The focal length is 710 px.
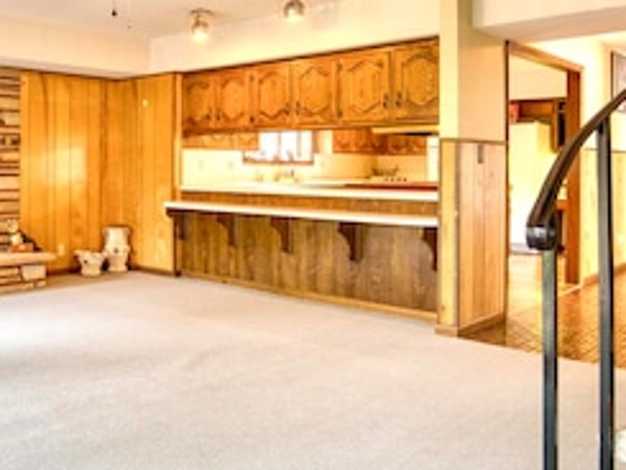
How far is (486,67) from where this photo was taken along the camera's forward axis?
19.6 feet

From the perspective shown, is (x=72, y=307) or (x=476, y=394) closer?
(x=476, y=394)

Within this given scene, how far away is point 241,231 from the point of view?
7.19m

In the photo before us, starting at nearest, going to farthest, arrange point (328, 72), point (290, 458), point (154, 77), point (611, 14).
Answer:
point (290, 458) < point (611, 14) < point (328, 72) < point (154, 77)

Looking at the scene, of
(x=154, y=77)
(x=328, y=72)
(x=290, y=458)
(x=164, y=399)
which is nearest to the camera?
(x=290, y=458)

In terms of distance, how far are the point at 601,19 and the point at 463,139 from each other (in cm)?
118

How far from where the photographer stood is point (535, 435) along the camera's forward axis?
349cm

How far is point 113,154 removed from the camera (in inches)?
314

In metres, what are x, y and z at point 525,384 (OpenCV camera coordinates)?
(1.08, 0.81, 4.33)

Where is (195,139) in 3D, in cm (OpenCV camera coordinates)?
(-132, -106, 767)

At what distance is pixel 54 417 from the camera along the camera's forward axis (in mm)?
3170

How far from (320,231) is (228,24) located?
7.40ft

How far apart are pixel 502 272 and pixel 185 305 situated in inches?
102

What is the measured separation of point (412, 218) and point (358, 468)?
3.35 m

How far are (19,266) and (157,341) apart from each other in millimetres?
2448

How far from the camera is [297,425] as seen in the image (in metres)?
3.37

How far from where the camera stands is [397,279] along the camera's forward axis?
624 cm

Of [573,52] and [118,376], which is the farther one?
[573,52]

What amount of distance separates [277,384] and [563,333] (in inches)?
106

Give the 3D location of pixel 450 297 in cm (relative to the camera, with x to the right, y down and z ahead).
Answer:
(93, 45, 562)

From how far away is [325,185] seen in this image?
8.13 m

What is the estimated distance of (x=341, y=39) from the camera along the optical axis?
246 inches

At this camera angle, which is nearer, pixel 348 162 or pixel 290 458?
pixel 290 458
